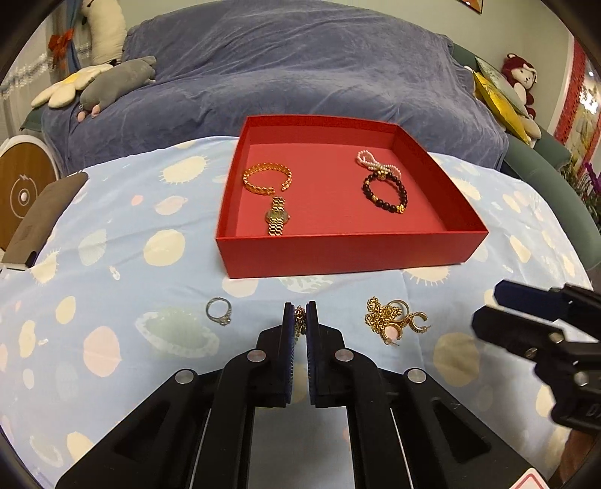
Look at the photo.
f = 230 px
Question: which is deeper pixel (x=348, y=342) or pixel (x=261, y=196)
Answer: Pixel (x=261, y=196).

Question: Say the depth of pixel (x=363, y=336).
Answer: 6.3 in.

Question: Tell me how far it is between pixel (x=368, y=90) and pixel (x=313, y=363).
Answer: 35.4 in.

